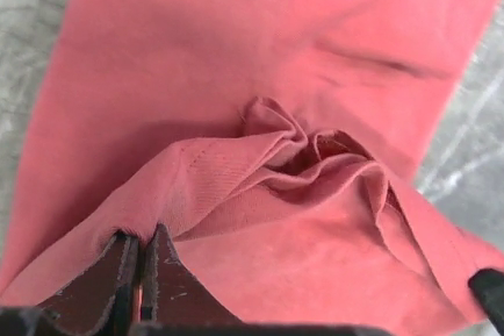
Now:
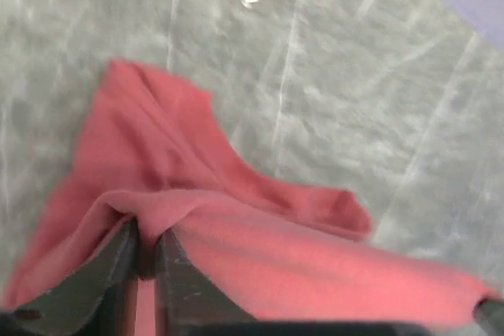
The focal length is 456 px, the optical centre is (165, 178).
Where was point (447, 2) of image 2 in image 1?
out of view
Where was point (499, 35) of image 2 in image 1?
out of view
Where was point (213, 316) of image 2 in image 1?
on the gripper
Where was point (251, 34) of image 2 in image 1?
out of view
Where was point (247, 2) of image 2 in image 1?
out of view
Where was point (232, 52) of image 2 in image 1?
out of view
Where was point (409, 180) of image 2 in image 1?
out of view
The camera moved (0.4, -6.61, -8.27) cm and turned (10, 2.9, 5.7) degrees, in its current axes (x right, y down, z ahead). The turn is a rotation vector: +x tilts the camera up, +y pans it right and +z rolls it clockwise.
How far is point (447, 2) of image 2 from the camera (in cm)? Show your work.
Same point in image 1: out of view, so can't triangulate
Depth by eye ≈ 40.7 cm
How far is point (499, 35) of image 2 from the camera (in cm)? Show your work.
Same point in image 1: out of view, so can't triangulate
Depth by eye ≈ 44.1 cm
